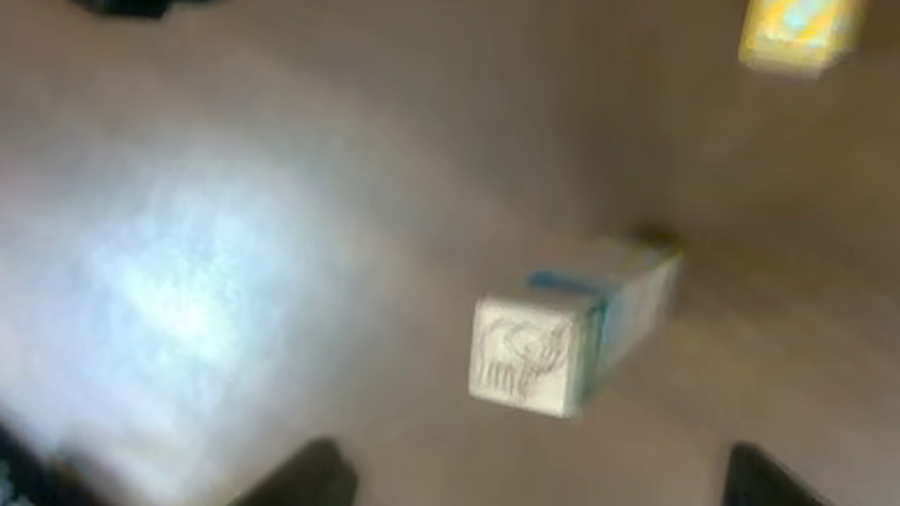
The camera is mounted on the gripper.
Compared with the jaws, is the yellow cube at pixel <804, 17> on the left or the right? right
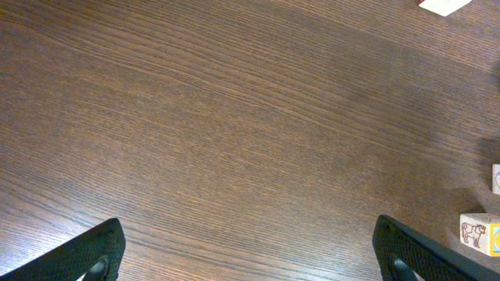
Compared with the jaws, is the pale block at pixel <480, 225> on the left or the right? right
